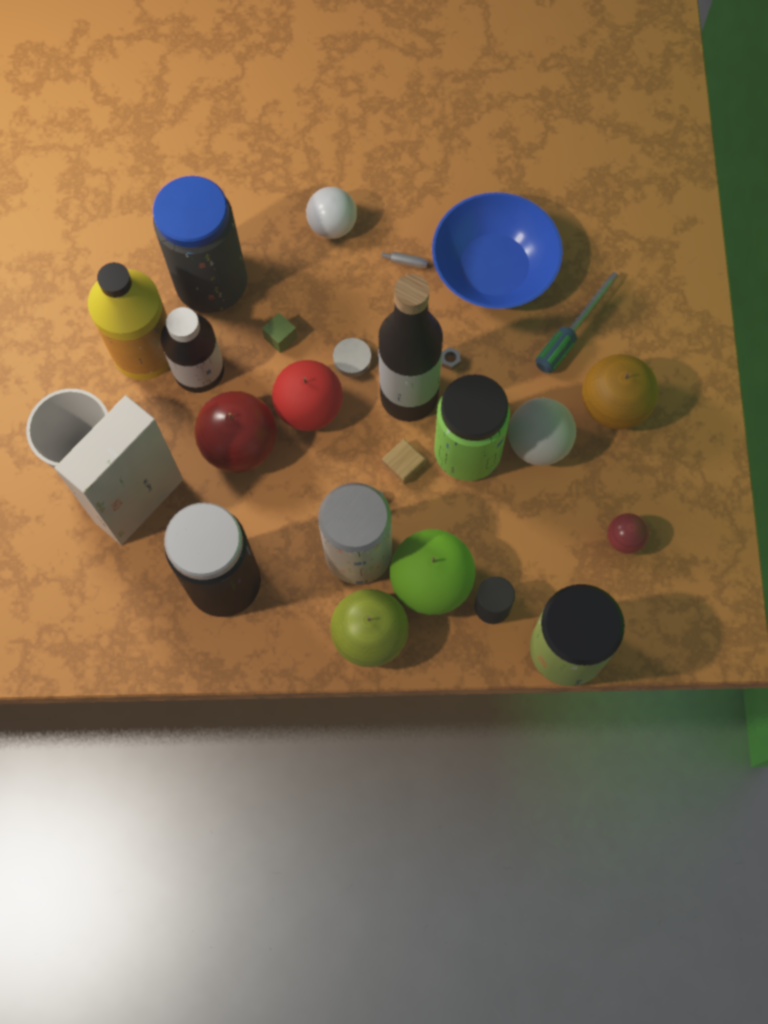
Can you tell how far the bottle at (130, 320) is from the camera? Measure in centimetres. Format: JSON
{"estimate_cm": 123}
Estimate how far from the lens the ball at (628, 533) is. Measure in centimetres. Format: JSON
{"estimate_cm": 125}
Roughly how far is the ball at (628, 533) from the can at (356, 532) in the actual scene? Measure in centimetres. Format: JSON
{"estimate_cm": 27}
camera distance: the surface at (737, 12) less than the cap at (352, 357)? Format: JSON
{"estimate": false}
